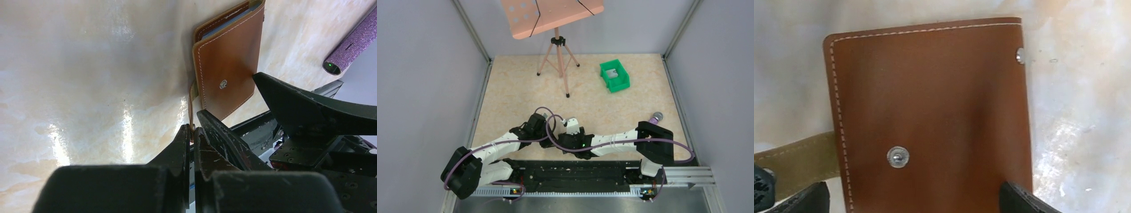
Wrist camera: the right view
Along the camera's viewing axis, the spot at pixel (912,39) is 5.7 inches out.
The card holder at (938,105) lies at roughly 5.8 inches from the camera.
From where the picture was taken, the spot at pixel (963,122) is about 5.8 inches away.
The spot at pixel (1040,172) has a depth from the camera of 6.4 inches.
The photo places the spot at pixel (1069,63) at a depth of 6.4 inches.
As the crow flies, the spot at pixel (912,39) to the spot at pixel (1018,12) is 1.9 inches.
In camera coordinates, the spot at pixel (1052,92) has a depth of 6.4 inches.
